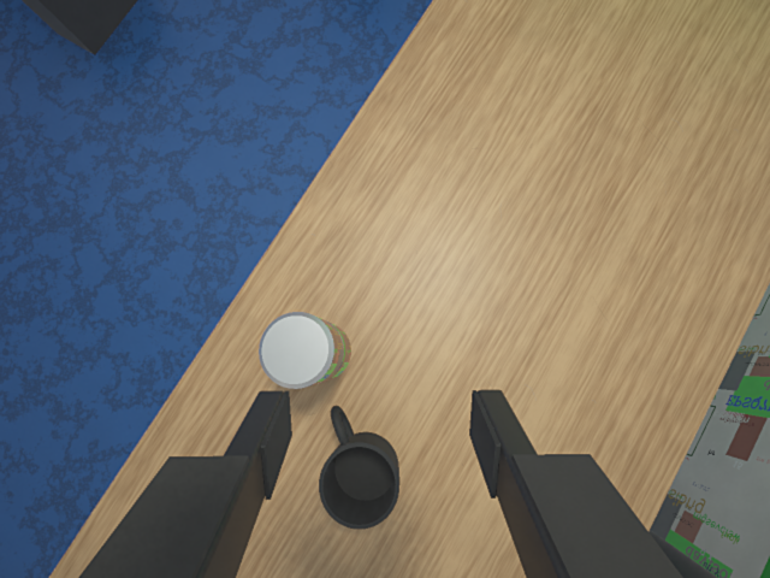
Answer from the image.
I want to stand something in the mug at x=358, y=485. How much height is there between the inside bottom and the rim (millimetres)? 60
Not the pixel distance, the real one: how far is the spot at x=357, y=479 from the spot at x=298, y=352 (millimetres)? 183
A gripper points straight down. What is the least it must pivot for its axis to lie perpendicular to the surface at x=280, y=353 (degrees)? 0
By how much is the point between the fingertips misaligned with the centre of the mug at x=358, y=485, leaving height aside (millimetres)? 108
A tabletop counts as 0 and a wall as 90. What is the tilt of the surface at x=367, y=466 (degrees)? 0
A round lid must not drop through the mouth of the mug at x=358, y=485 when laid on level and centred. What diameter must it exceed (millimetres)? 69
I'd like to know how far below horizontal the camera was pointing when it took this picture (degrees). 80
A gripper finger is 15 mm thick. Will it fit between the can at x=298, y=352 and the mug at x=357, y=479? yes
